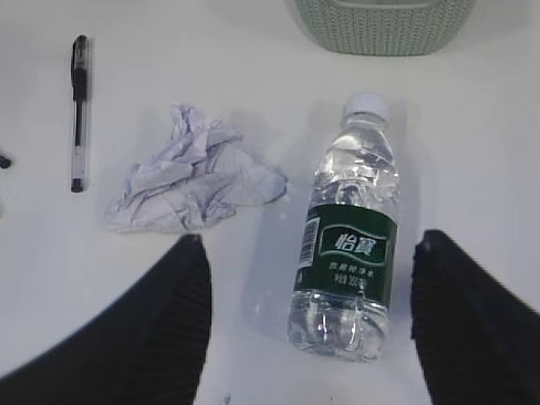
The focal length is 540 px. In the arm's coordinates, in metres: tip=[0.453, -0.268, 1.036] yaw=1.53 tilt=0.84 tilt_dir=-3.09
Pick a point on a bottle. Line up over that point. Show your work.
Bottle: at (339, 315)
Going straight down, the gripper lands at: (338, 321)
Error right in the picture ≈ 0.001 m
Error up in the picture ≈ 0.003 m
Picture right, in the arm's axes = (cos(yaw), sin(yaw)) = (cos(1.53), sin(1.53)) = (0.041, 0.999)
Picture up, in the arm's axes = (-sin(yaw), cos(yaw)) = (-0.999, 0.041)
Move = error right · picture right + error up · picture up = 0.001 · (0.041, 0.999) + 0.003 · (-0.999, 0.041) = (-0.003, 0.001) m
Target = tip + move = (0.453, -0.268) + (-0.003, 0.001) = (0.450, -0.267) m
Length of the move = √((-0.003)² + 0.001²) = 0.003 m
Already lined up (within 0.02 m)? 0.003 < 0.02, so yes
